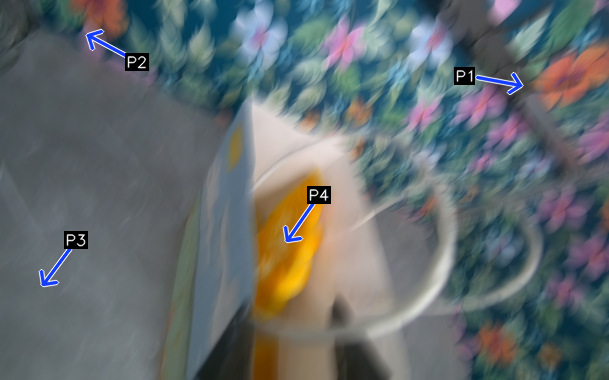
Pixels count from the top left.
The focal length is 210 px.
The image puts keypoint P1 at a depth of 36.6 cm.
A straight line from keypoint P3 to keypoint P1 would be 74.6 cm long.
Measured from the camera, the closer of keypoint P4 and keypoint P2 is keypoint P4.
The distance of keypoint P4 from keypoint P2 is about 51.3 cm.
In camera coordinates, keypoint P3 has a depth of 24.4 cm.
